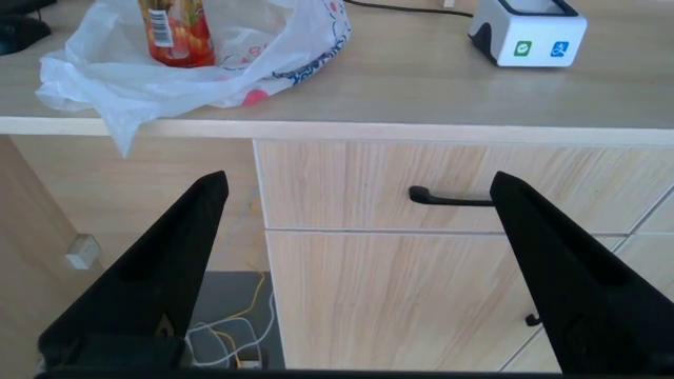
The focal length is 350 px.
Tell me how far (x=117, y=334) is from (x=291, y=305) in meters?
0.511

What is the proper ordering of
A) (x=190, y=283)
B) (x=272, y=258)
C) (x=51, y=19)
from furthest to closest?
(x=51, y=19) > (x=272, y=258) > (x=190, y=283)

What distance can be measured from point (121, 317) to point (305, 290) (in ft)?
1.538

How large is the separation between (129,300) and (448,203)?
348mm

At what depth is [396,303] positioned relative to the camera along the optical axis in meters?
0.554

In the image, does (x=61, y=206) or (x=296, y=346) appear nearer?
(x=296, y=346)

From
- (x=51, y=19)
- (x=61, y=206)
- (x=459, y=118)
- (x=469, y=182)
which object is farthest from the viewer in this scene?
(x=61, y=206)

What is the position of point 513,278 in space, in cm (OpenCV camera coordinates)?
(25.8, 12.2, 50.9)

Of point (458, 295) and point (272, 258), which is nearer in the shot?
point (272, 258)

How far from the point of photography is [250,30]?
45.0 centimetres

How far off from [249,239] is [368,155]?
35.45 inches

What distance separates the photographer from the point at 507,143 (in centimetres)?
35.0

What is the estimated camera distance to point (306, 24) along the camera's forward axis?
0.361 meters

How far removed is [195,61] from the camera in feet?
1.227

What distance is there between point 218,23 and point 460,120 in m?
0.341

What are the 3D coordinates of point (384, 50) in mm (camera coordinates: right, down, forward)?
(64, -197, 469)

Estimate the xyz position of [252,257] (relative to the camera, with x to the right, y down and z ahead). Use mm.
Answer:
(-306, 221, 1240)

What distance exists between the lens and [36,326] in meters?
1.004

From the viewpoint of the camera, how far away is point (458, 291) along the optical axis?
0.529 meters

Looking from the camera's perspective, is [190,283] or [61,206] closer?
[190,283]

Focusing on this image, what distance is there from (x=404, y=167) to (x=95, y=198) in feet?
3.457

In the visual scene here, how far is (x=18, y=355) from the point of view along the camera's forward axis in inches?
37.65

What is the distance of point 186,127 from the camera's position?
12.85 inches
